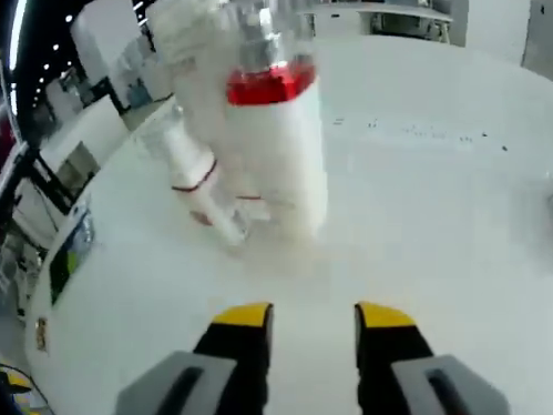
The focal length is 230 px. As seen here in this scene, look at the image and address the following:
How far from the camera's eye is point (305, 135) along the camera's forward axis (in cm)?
10.9

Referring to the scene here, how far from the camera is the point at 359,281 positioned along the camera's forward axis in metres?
0.15

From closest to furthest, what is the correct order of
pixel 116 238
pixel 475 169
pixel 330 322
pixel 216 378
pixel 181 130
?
pixel 216 378
pixel 181 130
pixel 330 322
pixel 475 169
pixel 116 238

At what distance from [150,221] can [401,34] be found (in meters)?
2.83

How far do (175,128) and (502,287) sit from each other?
25.2 cm

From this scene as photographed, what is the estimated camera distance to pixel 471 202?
0.16 metres

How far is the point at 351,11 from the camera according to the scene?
135.2 cm

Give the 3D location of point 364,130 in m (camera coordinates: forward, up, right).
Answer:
(0.250, 0.092, 0.102)

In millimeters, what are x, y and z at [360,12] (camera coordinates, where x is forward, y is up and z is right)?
(1362, 1665, 639)

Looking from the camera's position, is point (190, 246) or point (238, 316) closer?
point (238, 316)

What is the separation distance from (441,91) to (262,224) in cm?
35.8

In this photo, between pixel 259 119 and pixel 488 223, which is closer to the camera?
pixel 259 119

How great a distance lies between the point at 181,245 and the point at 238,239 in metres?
0.07

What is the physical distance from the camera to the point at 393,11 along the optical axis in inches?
49.56

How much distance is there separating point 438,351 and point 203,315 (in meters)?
0.17

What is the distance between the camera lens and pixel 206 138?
0.14 metres

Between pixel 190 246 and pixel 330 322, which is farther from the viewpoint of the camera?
pixel 190 246

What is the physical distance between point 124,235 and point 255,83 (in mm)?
254

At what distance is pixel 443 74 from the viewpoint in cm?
31.6

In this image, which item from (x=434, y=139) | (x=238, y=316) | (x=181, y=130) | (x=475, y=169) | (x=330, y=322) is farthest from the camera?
(x=434, y=139)

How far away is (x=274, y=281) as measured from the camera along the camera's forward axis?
6.66 inches

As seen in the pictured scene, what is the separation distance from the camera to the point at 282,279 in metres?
0.17

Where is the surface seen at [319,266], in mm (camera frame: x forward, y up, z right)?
(167, -44, 31)
